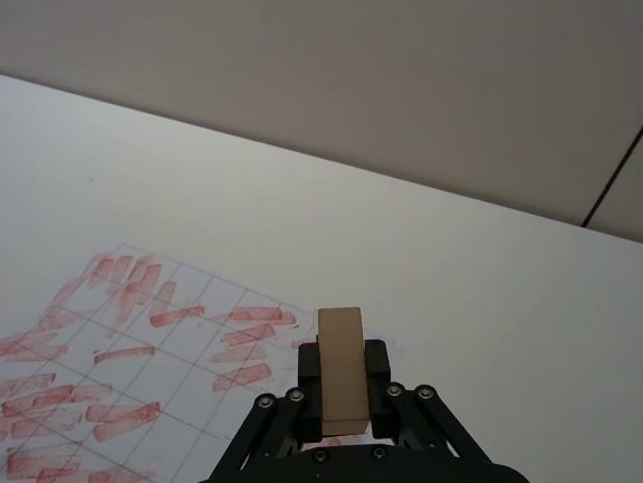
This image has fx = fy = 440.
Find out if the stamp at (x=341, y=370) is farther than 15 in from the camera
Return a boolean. false
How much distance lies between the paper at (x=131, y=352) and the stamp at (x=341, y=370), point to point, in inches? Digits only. 9.4
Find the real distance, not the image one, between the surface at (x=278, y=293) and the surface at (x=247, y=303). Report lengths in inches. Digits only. 1.1
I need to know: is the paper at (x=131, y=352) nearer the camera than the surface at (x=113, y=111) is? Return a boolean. true
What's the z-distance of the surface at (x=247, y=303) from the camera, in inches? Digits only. 14.4
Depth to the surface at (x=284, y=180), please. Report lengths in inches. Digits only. 18.4
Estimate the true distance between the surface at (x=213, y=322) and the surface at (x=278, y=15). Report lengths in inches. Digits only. 11.2
